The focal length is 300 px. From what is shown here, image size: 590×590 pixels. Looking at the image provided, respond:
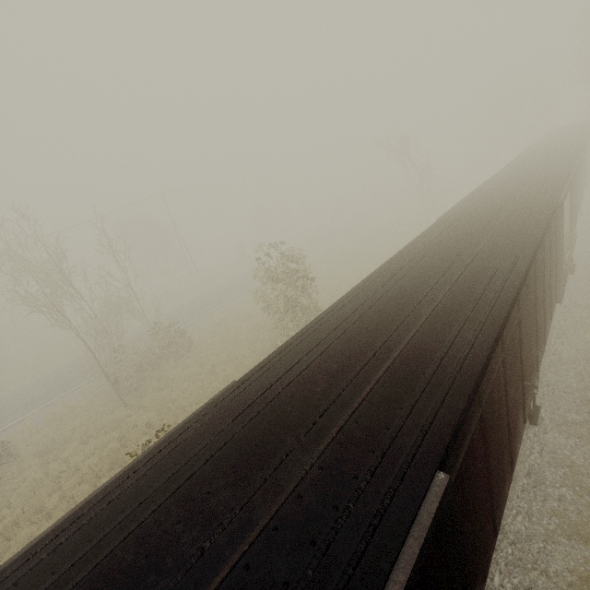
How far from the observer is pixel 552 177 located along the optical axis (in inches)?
456

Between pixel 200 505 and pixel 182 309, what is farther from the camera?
pixel 182 309

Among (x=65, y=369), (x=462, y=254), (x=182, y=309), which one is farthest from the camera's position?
(x=182, y=309)

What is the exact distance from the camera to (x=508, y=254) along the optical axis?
6516 millimetres

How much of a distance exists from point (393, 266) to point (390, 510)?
242 inches

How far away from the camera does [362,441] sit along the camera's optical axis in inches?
127

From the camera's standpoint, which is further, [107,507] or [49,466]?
[49,466]

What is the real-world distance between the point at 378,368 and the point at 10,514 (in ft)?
51.3

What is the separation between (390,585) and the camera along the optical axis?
220 centimetres

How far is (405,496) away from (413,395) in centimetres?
121

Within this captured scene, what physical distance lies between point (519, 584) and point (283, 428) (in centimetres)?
594

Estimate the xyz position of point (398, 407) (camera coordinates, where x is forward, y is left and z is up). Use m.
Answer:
(3.52, -1.24, -1.35)

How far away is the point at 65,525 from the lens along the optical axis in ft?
11.4

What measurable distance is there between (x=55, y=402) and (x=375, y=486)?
23.7 metres

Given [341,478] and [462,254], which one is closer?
[341,478]

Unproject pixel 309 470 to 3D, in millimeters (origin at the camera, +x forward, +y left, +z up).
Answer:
(3041, -147, -1810)

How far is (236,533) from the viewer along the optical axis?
266 centimetres

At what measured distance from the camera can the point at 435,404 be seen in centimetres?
346

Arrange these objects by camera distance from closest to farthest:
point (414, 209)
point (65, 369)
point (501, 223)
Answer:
point (501, 223) → point (65, 369) → point (414, 209)

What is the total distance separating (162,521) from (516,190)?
13.9 metres

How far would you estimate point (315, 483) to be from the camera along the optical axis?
292 centimetres
